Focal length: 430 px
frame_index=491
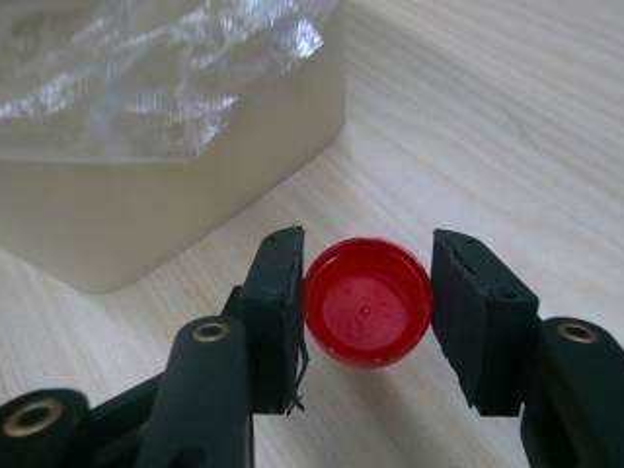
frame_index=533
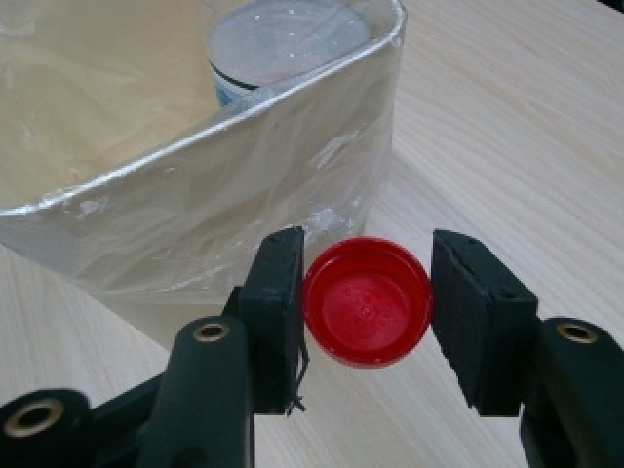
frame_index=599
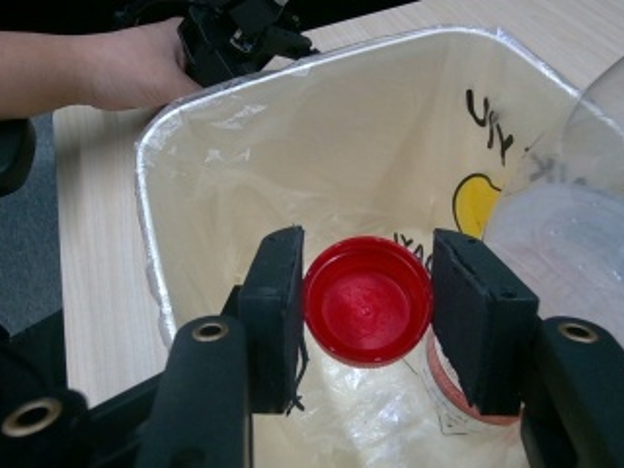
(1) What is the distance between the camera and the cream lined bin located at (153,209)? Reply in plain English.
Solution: Relative to the camera, the cream lined bin located at (153,209) sits at a depth of 5.4 inches.
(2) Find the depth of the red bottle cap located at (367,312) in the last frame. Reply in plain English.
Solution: The camera's distance to the red bottle cap located at (367,312) in the last frame comes out to 3.9 inches.
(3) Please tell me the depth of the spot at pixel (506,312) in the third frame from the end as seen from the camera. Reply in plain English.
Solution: The range from the camera to the spot at pixel (506,312) in the third frame from the end is 2.8 inches.
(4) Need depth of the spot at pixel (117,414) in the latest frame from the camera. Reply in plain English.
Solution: The z-distance from the camera to the spot at pixel (117,414) in the latest frame is 2.5 inches.
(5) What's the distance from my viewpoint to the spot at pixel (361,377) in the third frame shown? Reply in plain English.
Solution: The spot at pixel (361,377) in the third frame shown appears at a camera distance of 9.2 inches.
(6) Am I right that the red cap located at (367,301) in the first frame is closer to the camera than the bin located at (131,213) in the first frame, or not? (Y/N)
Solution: Y
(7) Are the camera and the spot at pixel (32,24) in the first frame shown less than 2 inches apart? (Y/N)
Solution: N
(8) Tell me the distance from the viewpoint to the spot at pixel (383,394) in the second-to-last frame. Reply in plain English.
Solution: The spot at pixel (383,394) in the second-to-last frame has a depth from the camera of 8.5 inches.
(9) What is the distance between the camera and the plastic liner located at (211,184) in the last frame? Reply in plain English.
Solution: As far as I can tell, the plastic liner located at (211,184) in the last frame is 7.2 inches from the camera.
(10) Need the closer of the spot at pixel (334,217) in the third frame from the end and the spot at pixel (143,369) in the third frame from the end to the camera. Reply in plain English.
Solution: Out of the spot at pixel (334,217) in the third frame from the end and the spot at pixel (143,369) in the third frame from the end, closest to the camera is the spot at pixel (143,369) in the third frame from the end.
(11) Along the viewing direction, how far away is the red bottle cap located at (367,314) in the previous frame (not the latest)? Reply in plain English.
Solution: From the lens, the red bottle cap located at (367,314) in the previous frame (not the latest) is about 3.9 inches away.
